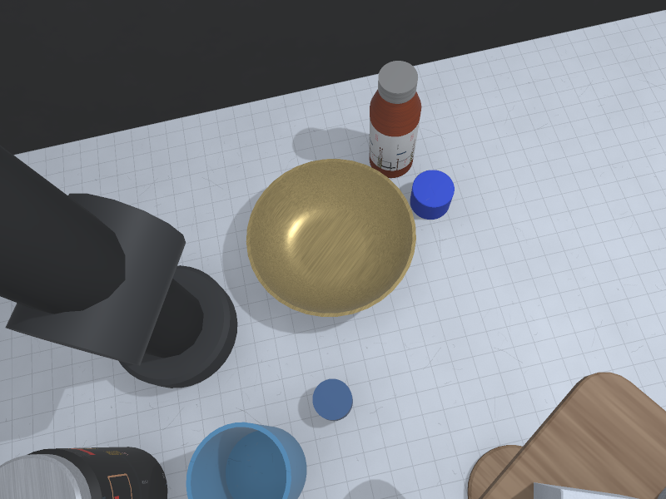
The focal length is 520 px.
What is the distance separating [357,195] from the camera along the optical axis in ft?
1.590

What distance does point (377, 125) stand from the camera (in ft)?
1.422

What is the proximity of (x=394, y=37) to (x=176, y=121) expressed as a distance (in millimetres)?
371

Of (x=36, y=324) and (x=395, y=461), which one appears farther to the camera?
(x=395, y=461)

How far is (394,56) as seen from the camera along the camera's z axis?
0.793 m

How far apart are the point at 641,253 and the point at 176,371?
413 mm

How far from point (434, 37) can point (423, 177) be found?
39.5 centimetres

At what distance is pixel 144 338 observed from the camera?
1.025 feet

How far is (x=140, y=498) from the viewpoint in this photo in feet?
1.201

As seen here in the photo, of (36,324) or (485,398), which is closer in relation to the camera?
(36,324)

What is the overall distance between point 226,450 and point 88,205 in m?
0.220

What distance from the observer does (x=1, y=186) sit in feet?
0.682

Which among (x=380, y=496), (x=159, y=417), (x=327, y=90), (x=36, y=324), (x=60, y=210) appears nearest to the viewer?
(x=60, y=210)

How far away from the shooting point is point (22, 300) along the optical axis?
0.256 meters

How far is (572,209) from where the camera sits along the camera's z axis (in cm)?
48.4

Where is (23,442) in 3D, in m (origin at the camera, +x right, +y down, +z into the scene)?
(-0.260, 0.162, 0.442)

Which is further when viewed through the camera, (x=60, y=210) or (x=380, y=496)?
(x=380, y=496)

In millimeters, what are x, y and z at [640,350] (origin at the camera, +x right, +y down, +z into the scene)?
(256, 84, 437)

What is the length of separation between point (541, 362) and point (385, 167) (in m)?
0.217

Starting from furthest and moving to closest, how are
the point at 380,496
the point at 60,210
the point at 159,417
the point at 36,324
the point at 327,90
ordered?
the point at 327,90, the point at 159,417, the point at 380,496, the point at 36,324, the point at 60,210

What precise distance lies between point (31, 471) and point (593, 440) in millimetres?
303

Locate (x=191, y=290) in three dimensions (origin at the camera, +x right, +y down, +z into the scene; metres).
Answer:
(-0.120, 0.035, 0.442)

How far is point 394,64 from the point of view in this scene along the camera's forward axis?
1.318 ft
